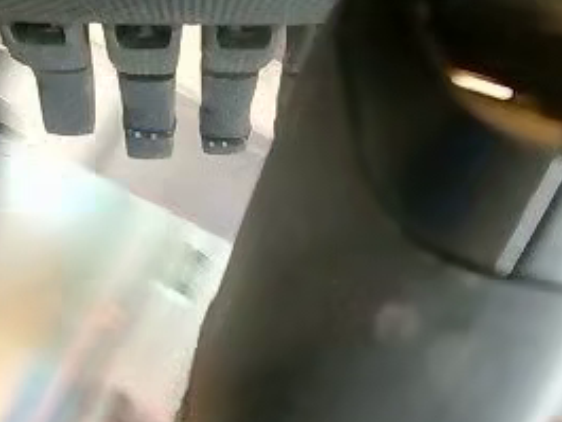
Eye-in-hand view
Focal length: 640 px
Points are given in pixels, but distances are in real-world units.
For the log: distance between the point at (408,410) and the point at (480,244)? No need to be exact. About 2 cm.
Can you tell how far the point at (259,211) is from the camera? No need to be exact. Approximately 7 cm.
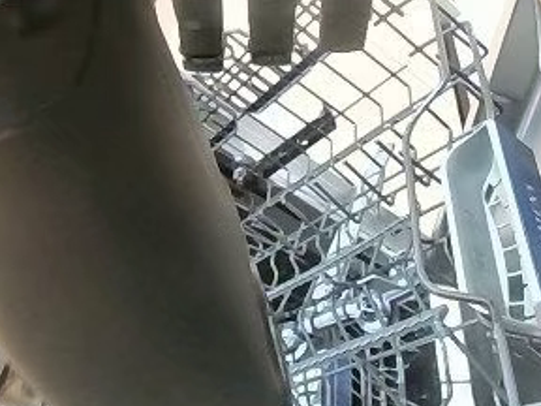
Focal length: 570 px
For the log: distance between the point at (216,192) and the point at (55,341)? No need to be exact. About 3 cm.
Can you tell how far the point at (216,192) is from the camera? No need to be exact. Approximately 8 cm.
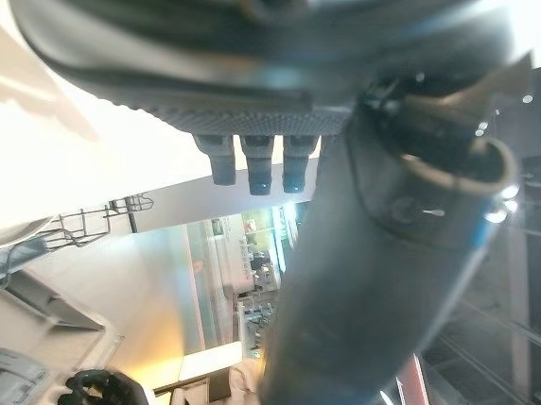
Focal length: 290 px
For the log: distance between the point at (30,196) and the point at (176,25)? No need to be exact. About 17 cm.
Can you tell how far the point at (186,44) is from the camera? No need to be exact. Approximately 5 cm.
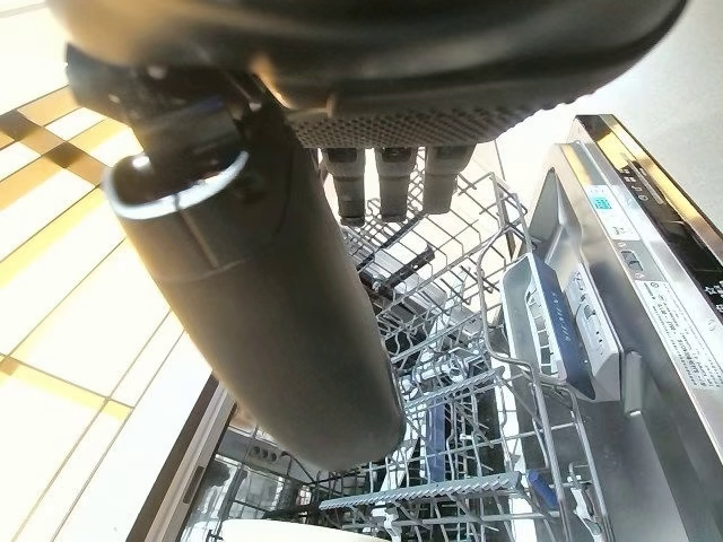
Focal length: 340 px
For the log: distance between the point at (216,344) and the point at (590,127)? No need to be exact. About 61 cm.
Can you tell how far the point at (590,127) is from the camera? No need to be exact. Approximately 50 cm.
